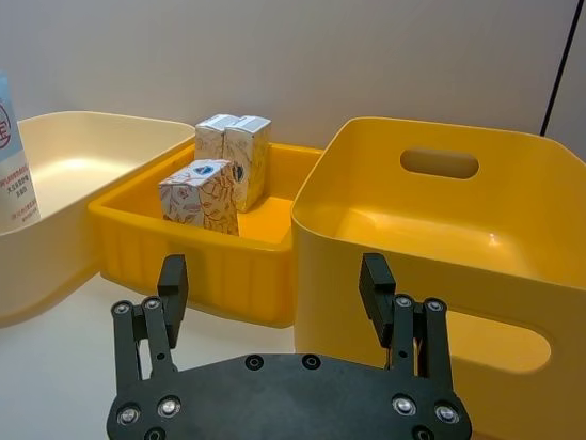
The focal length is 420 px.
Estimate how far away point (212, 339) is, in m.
0.313
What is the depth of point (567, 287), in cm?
18.2
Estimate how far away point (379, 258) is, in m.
0.162
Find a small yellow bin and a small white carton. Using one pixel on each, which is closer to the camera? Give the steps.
Small yellow bin: pixel (240, 277), depth ~ 31.4 cm
Small white carton: pixel (248, 136), depth ~ 45.5 cm
Depths: 31.4 < 45.5
Answer: small yellow bin
